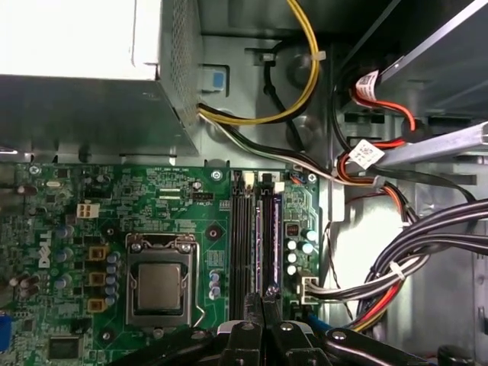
Prompt: What is the camera-relative position of the CPU socket, in centimeters, with the axes x right, y up, z backward?
Response: (-5.7, -5.5, -21.7)

